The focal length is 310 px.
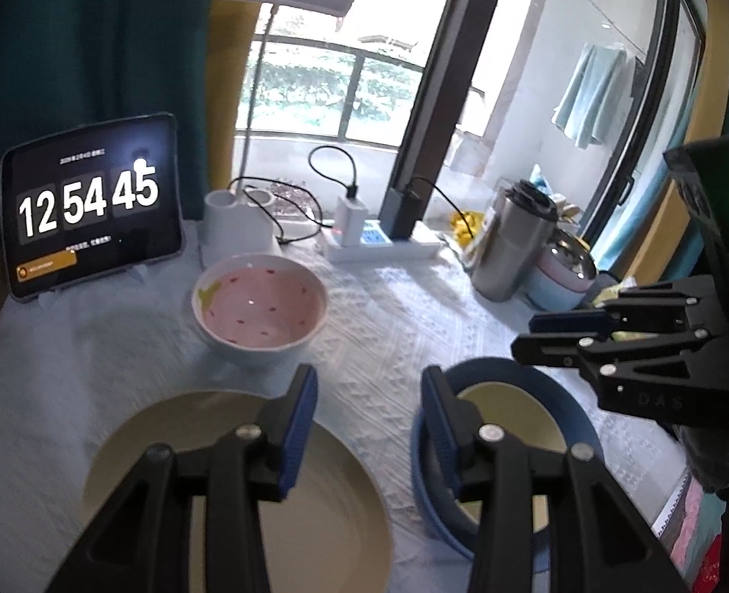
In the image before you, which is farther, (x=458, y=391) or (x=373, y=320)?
(x=373, y=320)

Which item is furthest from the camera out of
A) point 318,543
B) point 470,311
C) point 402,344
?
point 470,311

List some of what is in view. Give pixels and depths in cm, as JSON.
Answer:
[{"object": "cream plate", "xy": [188, 422], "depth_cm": 18.1}, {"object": "pink strawberry-pattern bowl", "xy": [261, 314], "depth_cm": 30.3}]

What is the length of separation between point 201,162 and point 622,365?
0.437 metres

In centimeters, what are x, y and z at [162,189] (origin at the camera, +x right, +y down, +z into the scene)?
(-23.5, -12.4, 29.3)

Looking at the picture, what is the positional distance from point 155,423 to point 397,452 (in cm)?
18.8

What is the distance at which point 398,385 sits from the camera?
11.37 inches

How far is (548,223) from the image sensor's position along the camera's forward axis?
13.52 inches

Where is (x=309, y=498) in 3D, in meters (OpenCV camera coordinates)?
(-0.037, 0.138, 0.179)

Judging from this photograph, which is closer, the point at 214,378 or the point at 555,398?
the point at 555,398

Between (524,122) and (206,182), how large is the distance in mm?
2330

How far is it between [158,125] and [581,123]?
1.908 m

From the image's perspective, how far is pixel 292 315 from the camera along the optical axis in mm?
305

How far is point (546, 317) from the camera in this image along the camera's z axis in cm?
17.0

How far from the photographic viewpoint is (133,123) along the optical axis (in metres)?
0.245

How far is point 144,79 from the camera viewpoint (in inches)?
8.63

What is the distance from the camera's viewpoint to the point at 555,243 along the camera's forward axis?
43.1cm

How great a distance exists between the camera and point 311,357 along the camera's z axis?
0.288 m
